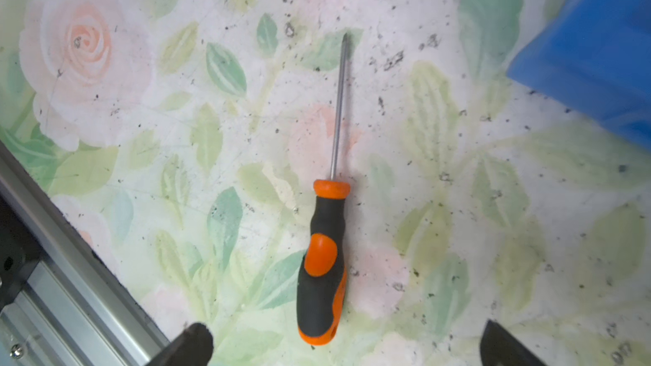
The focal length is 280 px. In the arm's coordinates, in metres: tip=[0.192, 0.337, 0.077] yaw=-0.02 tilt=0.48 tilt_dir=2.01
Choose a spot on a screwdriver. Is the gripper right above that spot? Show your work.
Screwdriver: pixel (323, 259)
Where the gripper would land: (367, 264)
Offset right in the picture ~ -0.019 m
Offset up in the picture ~ 0.009 m
Picture right, in the arm's axes = (cos(yaw), sin(yaw)) = (cos(-0.02), sin(-0.02)) = (1.000, -0.020)
Picture up, in the arm's axes = (-sin(yaw), cos(yaw)) = (0.020, 1.000)
Move = offset right * picture right + offset up * picture up = -0.019 * (1.000, -0.020) + 0.009 * (0.020, 1.000) = (-0.019, 0.009) m
New position = tip + move = (0.192, 0.337) + (-0.019, 0.009) = (0.173, 0.346) m
Length of the move = sqrt((-0.019)**2 + 0.009**2) = 0.021 m
Lined up (within 0.02 m)? 0.021 >= 0.02, so no
